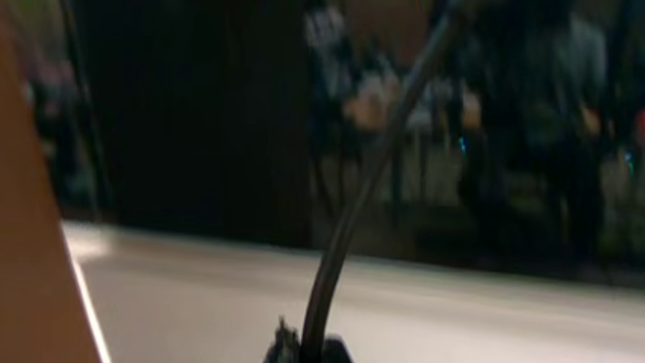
**Question:** Is it pixel (180, 265) or pixel (235, 204) that's farther from the camera?
**Answer:** pixel (235, 204)

**Question:** which one closer to camera, pixel (571, 99) or pixel (277, 357)?
**Answer:** pixel (277, 357)

**Question:** Depth estimate for pixel (168, 23), please. No need to be exact.
**Answer:** approx. 1.01 m

**Question:** I want to know how far pixel (438, 325) is from the camera. No need to be exact.
**Answer:** approx. 0.53 m

